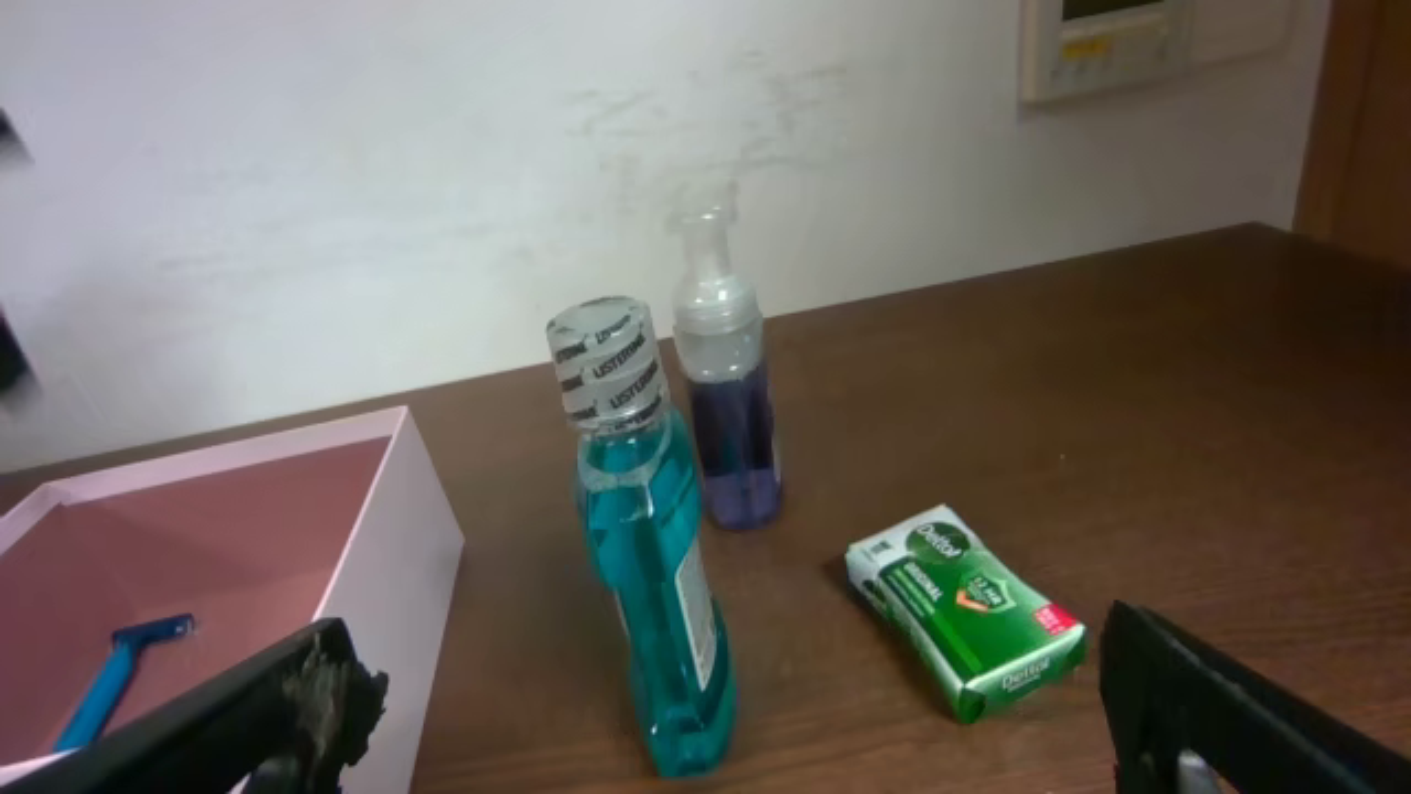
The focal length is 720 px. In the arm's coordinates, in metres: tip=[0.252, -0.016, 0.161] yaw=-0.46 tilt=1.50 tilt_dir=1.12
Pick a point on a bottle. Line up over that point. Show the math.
Bottle: at (640, 492)
Spot straight below the gripper: below the picture
Gap right in the picture ≈ -0.027 m
Gap up in the picture ≈ 0.106 m
Picture right, in the arm's axes = (cos(yaw), sin(yaw)) = (cos(-0.46), sin(-0.46)) = (0.896, -0.444)
Picture up, in the arm's axes = (-sin(yaw), cos(yaw)) = (0.444, 0.896)
Move = gap right × picture right + gap up × picture up = -0.027 × (0.896, -0.444) + 0.106 × (0.444, 0.896) = (0.023, 0.107) m
Goal = tip + move = (0.252, -0.016) + (0.023, 0.107) = (0.275, 0.091) m
Length of the move = √(0.023² + 0.107²) = 0.109 m
Lined up already (within 0.02 m)? 0.109 ≥ 0.02, so no
